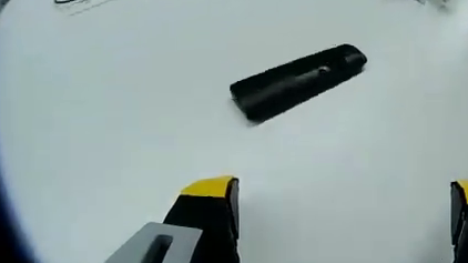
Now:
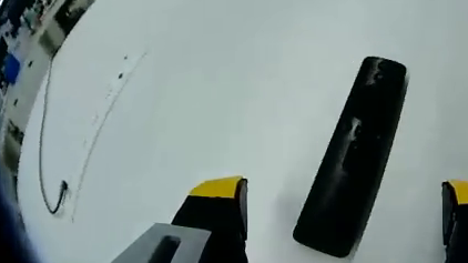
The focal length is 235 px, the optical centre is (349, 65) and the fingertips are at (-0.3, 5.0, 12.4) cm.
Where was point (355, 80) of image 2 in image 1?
[333, 47]
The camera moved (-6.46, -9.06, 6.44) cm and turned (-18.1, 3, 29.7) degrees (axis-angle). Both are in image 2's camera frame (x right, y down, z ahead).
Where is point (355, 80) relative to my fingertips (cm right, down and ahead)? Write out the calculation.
Same point in image 1: (333, 47)
Lens distortion: small
With the camera's turn undone = (333, 47) rotated by (18.1, -3, -29.7) degrees = (292, -14)
Parallax in y = -14 - 80 = -94 px
Pixels from centre = -14 - 65 = -79 px
Depth = (focal length * move down - pixels from centre * move ahead) / parallax = (235 * (-9.06) - (-79) * 6.44) / (-94) = (-2129.1 - (-508.76)) / (-94) = -1620.34 / (-94) = 17.2 cm
Right of the camera = (x - centre x) * depth / focal length = (355 - 349) * 17.2 / 235 = 0.4 cm
Down from the camera = (y - centre y) * depth / focal length = (80 - 65) * 17.2 / 235 = 1.1 cm
From the fingertips = (right, down, depth) - fingertips = (0.4, 1.1, 17.2) - (-0.3, 5.0, 12.4) = (0.7, -3.9, 4.8) cm
Between the fingers? no
